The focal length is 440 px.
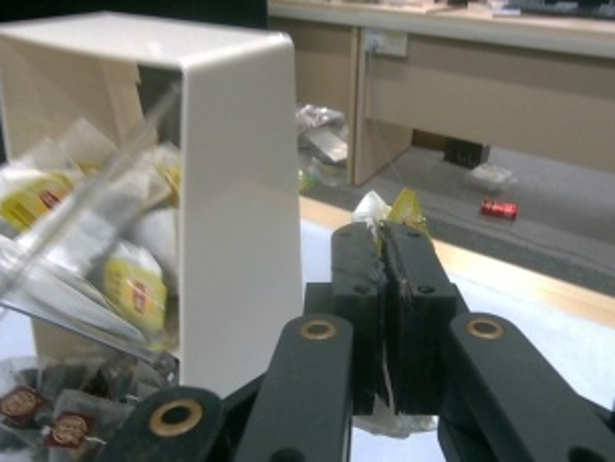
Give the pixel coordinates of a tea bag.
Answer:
(392, 208)

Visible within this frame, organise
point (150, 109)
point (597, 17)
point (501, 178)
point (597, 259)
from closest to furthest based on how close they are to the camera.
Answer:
point (150, 109) → point (597, 17) → point (597, 259) → point (501, 178)

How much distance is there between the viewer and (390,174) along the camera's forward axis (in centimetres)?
199.3

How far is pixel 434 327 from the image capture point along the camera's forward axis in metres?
0.076

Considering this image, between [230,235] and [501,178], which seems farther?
[501,178]

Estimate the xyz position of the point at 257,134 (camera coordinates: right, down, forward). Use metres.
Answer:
(-0.022, -0.043, 0.196)

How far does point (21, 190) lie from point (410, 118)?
155.8cm

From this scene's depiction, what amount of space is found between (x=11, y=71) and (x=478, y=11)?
1.526 m

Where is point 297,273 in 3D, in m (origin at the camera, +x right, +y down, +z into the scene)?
(-0.006, 0.026, 0.267)

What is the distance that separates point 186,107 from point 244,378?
0.157 m

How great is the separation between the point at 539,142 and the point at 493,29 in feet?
1.286

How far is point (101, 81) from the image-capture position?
26.5cm

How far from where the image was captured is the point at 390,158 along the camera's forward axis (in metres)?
2.085

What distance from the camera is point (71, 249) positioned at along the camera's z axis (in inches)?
7.55

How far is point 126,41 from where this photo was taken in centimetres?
19.4

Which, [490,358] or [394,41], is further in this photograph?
[394,41]

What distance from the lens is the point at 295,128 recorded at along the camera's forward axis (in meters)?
0.219

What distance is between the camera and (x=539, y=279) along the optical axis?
45.8 centimetres
